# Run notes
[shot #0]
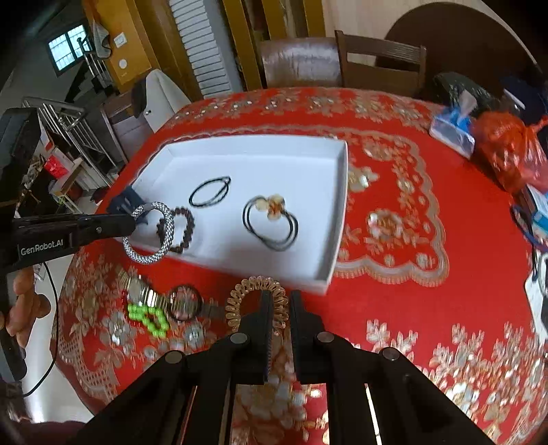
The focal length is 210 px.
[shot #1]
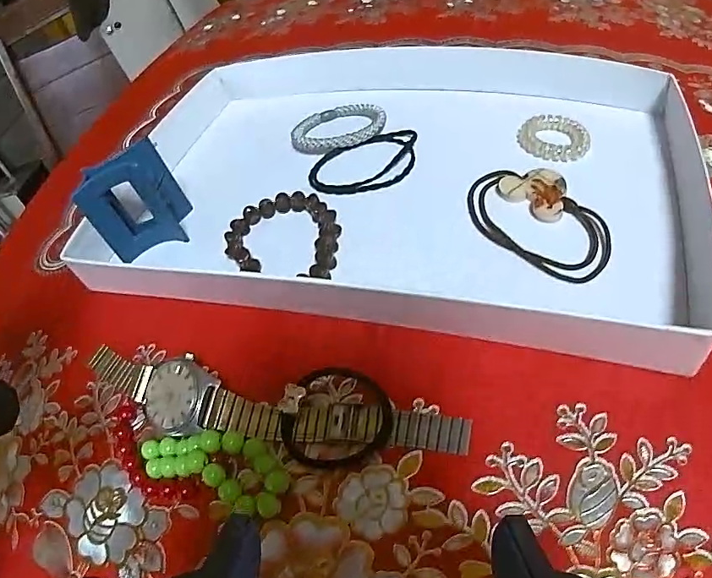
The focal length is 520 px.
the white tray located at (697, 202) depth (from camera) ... 212 mm.
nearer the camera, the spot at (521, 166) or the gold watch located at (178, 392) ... The gold watch located at (178, 392).
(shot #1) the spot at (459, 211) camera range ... 263 mm.
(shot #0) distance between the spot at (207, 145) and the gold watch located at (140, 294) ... 266 mm.
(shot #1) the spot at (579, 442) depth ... 178 mm.
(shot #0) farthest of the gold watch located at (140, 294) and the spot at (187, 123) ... The spot at (187, 123).
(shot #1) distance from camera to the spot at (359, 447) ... 196 mm.
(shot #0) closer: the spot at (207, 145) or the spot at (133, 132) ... The spot at (207, 145).
